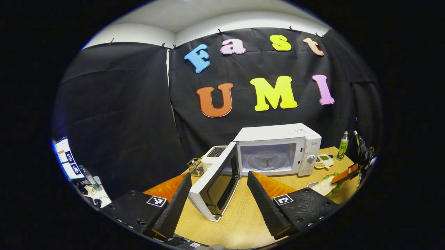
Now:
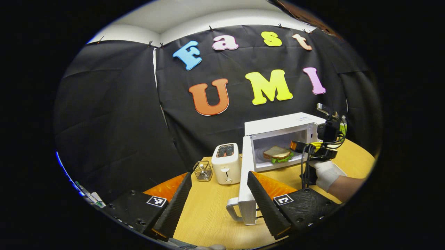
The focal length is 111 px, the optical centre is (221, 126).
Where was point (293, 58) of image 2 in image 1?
[302, 63]
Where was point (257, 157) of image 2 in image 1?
[246, 162]
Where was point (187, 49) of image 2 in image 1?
[197, 52]
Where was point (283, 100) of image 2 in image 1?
[287, 108]
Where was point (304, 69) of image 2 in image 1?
[313, 76]
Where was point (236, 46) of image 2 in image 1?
[243, 50]
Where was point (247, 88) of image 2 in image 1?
[251, 93]
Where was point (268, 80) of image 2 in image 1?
[273, 86]
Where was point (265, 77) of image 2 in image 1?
[270, 84]
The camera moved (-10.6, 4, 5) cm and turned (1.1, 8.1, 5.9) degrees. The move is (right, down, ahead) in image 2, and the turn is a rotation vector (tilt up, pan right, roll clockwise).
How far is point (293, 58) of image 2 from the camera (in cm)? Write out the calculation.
Same point in image 1: (302, 63)
Lens distortion: too large to triangulate
Depth: about 63.4 cm
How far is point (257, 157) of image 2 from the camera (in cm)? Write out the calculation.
Same point in image 1: (246, 162)
Lens distortion: too large to triangulate
Depth: about 55.0 cm
